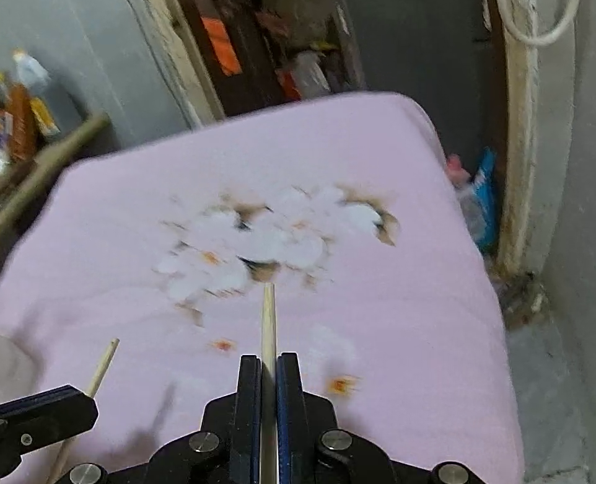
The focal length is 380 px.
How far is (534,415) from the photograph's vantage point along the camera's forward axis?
734 mm

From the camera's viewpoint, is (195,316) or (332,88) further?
(332,88)

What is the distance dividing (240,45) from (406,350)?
1460mm

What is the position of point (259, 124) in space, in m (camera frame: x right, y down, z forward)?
(-0.042, -0.134, 0.417)

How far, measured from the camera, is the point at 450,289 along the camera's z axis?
20.3 centimetres

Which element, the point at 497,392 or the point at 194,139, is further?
the point at 194,139

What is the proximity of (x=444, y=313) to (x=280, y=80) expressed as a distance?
156.9 centimetres

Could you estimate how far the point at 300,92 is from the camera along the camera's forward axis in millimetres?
1599

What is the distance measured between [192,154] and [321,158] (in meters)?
0.160

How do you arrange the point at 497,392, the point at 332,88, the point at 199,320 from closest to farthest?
the point at 497,392, the point at 199,320, the point at 332,88

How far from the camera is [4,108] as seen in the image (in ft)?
2.388

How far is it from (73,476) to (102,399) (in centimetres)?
16.5

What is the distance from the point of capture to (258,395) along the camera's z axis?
0.098 metres

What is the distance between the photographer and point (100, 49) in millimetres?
679

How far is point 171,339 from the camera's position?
222 mm

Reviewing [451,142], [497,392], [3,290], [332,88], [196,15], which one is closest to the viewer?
[497,392]

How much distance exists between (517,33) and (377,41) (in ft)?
1.701

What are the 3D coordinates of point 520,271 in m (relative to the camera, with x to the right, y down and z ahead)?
(0.663, 0.074, 0.994)

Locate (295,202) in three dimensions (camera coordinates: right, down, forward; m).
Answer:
(-0.002, -0.031, 0.301)

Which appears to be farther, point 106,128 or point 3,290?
point 106,128

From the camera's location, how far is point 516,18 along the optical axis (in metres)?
0.569

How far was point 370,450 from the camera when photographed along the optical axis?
76 mm

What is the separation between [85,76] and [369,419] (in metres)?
0.893
